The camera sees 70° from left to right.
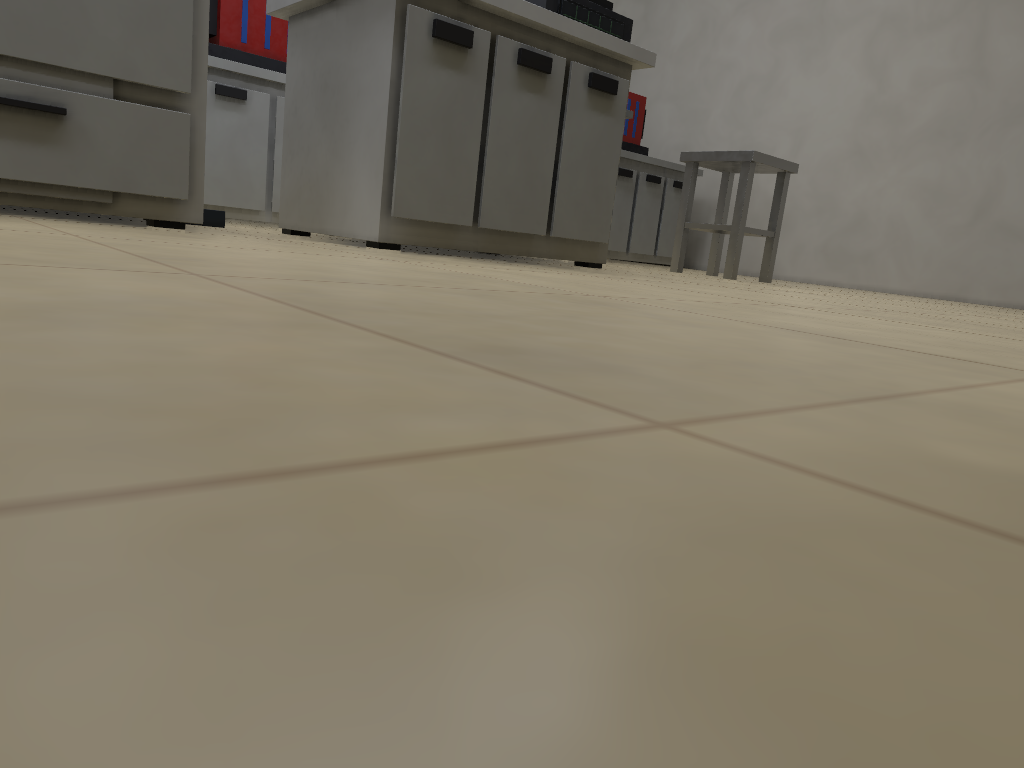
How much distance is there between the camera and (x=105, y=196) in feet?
6.046

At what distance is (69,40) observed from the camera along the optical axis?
1.720 m

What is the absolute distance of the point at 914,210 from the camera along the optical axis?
5062 millimetres

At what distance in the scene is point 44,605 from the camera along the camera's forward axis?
0.124 m

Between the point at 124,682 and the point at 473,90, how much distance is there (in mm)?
2405

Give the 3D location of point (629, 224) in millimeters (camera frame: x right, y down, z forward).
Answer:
(885, -1202, 5542)

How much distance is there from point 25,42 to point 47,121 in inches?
6.66

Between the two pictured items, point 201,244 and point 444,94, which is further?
point 444,94

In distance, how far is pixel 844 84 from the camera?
538.6 centimetres

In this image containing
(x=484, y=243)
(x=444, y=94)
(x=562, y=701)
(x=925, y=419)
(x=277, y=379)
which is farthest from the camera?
(x=484, y=243)

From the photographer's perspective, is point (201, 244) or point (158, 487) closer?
point (158, 487)

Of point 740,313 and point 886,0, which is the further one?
point 886,0

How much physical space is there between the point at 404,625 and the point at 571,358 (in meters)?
0.347

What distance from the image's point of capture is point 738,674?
0.417 ft

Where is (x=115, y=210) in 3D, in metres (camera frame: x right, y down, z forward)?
(-1.015, -0.444, 1.883)

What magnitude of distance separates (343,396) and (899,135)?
5.817 metres

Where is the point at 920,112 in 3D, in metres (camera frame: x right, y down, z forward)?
(2.780, -1.848, 5.007)

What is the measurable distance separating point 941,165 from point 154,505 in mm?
5793

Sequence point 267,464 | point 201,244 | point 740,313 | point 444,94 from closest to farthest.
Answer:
1. point 267,464
2. point 740,313
3. point 201,244
4. point 444,94

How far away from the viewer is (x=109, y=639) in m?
0.117

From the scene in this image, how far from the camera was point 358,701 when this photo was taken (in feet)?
0.356

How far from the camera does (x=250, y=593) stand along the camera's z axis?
0.136 m

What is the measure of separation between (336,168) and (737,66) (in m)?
4.741
